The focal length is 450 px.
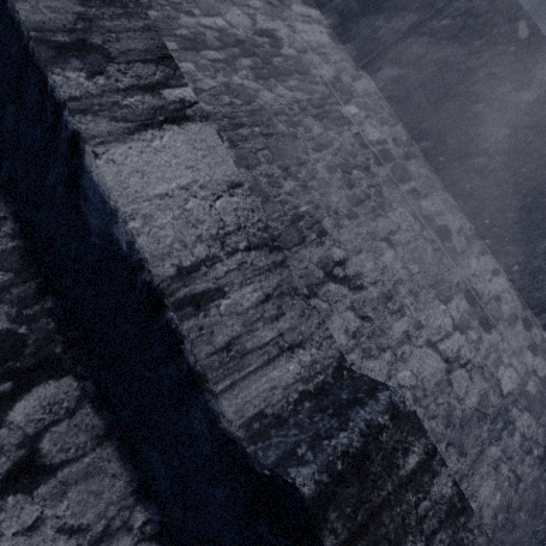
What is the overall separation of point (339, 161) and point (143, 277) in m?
3.17

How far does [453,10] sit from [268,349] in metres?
5.07

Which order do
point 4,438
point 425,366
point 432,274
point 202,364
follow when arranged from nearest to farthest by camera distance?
point 202,364 → point 4,438 → point 425,366 → point 432,274

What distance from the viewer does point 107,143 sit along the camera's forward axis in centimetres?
166

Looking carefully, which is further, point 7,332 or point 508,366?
point 508,366

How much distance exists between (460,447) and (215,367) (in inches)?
113

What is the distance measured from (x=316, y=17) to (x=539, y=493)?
17.1 ft

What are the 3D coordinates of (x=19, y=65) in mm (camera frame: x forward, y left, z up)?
(1816, 1115, 911)

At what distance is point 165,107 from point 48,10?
62cm

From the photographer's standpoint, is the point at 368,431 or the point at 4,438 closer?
the point at 368,431

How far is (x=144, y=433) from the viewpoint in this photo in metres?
2.08

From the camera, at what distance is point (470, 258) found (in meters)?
4.95

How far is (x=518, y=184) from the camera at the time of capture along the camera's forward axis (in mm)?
5126

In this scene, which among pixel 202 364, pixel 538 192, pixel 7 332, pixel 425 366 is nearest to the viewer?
pixel 202 364

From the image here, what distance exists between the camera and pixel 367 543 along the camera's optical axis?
4.73ft

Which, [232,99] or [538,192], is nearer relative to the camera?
[232,99]

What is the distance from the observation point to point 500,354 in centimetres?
451

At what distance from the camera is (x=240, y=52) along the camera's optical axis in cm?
424

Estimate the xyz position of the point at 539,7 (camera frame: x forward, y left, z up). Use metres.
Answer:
(15.46, -8.39, 8.55)

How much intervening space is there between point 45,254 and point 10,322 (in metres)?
0.40

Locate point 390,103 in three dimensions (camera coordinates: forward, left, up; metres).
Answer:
(5.40, -1.32, 1.98)

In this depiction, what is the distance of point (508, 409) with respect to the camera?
4.24 metres

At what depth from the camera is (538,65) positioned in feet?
16.4
